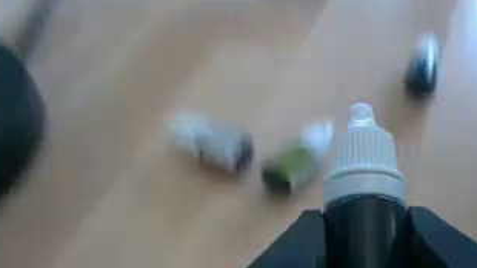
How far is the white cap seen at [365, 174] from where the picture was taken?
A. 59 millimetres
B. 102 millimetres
B.
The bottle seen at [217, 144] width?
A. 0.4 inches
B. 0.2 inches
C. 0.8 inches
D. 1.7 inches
C.
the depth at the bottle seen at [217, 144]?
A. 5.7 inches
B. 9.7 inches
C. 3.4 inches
B.
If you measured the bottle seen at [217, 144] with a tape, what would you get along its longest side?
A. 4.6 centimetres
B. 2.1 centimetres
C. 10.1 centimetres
A.
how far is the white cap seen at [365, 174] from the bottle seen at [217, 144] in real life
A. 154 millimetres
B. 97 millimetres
A.
